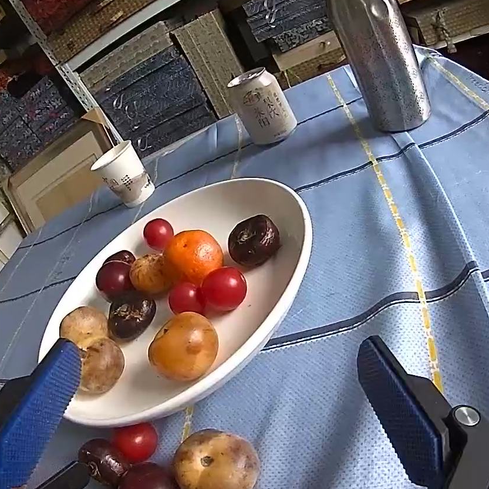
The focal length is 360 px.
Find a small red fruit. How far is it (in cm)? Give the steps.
Position in the image: (223, 287)
Edge pixels: (205, 298), (244, 280)
Apparent span = sqrt((244 - 205)**2 + (298 - 280)**2) = 43 px
Real span ~ 3.0 cm
Depth = focal length * real span / apparent span = 360 * 3.0 / 43 = 25.1 cm
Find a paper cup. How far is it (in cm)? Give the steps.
Position in the image: (118, 168)
Edge pixels: (110, 189), (141, 162)
Apparent span = sqrt((141 - 110)**2 + (189 - 162)**2) = 41 px
Real span ~ 6.0 cm
Depth = focal length * real span / apparent span = 360 * 6.0 / 41 = 52.7 cm
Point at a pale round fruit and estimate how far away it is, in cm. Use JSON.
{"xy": [216, 467], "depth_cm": 14.9}
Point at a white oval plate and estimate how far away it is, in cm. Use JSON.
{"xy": [141, 395], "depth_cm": 22.4}
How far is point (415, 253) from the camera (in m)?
0.21
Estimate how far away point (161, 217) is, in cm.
38.6
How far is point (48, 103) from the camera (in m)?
1.37
